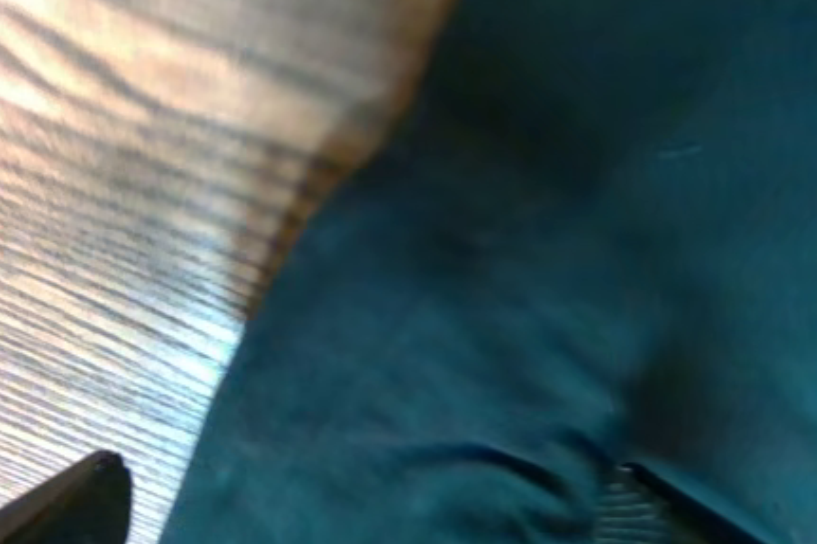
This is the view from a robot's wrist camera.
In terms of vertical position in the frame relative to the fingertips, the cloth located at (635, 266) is further up.
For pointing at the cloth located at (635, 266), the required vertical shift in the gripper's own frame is up.
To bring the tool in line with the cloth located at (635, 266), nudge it right.
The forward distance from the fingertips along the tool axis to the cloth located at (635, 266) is 18mm.
